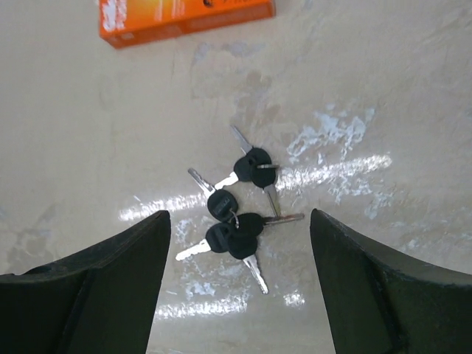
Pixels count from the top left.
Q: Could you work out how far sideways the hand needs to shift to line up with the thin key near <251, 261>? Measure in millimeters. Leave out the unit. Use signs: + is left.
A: -10
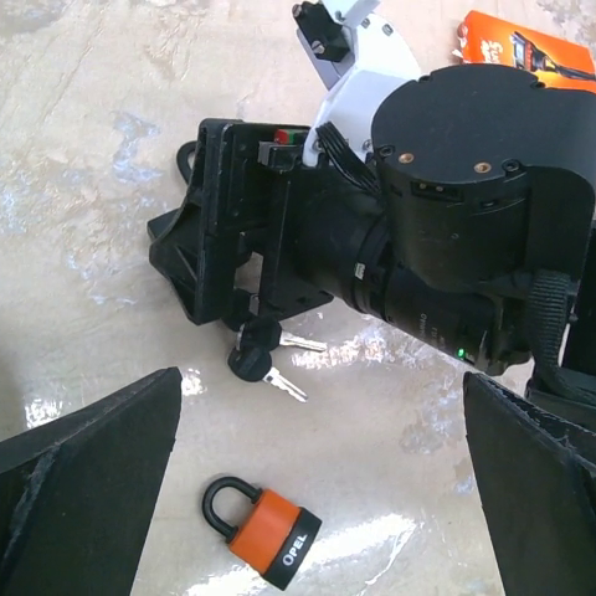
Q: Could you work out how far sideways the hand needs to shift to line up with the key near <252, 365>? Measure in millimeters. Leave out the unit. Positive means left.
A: 55
